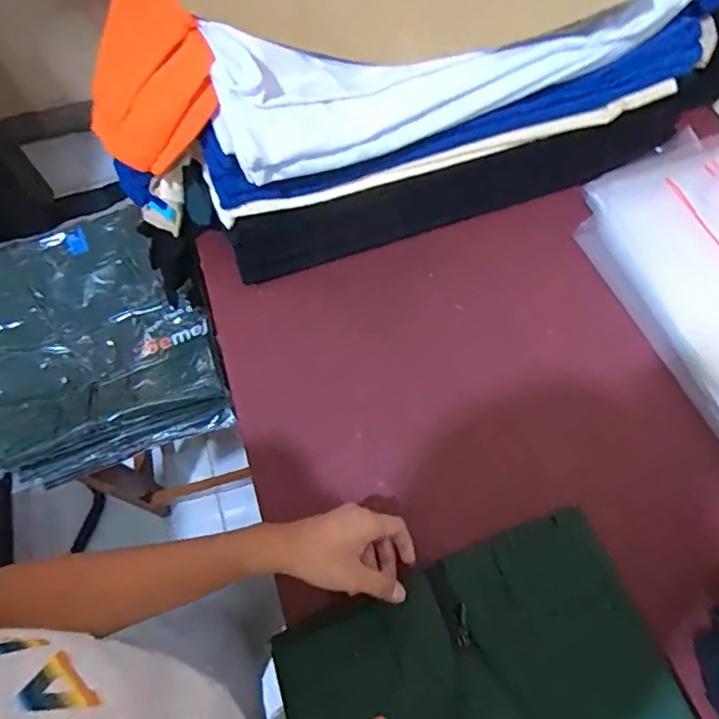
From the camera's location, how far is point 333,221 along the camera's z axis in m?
0.604

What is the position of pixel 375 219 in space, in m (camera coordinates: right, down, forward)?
(0.018, -0.147, 0.610)

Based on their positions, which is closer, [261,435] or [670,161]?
[261,435]

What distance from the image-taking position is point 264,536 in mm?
413

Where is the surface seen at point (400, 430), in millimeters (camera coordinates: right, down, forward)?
(39, 67, 547)

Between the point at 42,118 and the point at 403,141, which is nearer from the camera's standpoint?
the point at 403,141

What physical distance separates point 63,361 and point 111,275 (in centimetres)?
12.8

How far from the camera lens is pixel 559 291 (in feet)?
1.866

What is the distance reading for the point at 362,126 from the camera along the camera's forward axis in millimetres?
545

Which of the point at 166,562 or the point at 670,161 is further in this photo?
the point at 670,161

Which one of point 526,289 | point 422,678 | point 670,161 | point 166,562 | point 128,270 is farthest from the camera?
point 128,270

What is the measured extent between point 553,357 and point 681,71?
0.354 meters

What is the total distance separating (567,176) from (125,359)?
22.78 inches

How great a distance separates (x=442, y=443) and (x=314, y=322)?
0.177 m

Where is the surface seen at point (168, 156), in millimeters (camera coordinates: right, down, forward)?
(-179, -192, 551)

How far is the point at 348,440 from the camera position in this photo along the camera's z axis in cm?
54.4

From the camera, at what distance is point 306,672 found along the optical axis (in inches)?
17.97

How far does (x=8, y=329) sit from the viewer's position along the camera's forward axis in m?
0.782

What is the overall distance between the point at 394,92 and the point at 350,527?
0.405 m

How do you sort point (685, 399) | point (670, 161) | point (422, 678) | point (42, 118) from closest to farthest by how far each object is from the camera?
point (422, 678), point (685, 399), point (670, 161), point (42, 118)

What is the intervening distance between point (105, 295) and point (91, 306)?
23mm

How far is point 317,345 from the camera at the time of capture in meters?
0.580

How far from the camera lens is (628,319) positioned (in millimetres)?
551
